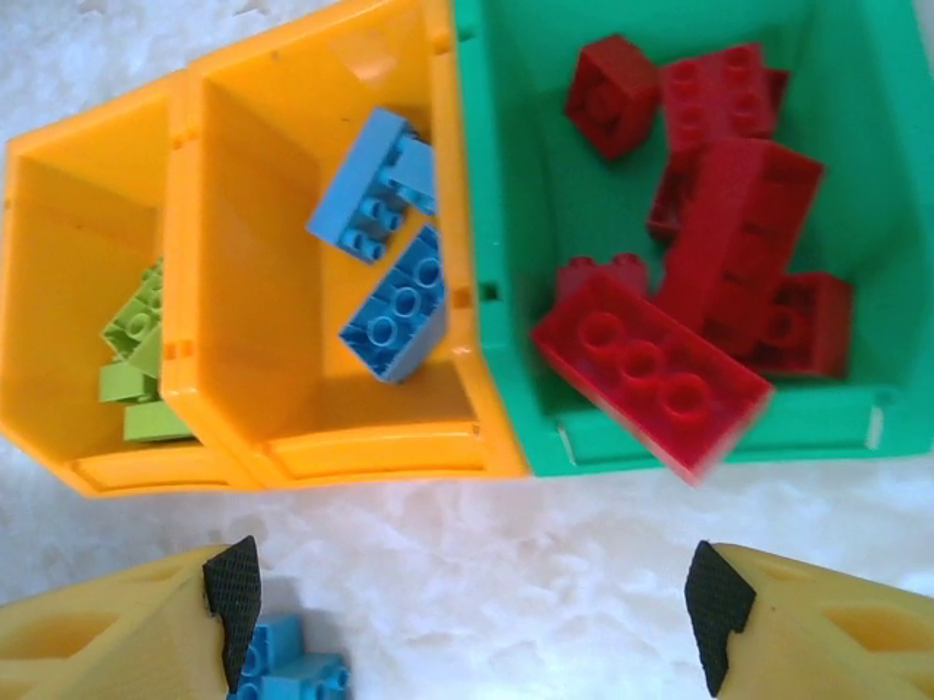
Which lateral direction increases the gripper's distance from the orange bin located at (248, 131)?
right
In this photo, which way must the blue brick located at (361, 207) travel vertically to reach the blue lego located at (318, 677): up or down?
down
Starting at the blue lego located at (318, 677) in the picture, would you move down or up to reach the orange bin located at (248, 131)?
up
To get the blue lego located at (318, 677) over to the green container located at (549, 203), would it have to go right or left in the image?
right
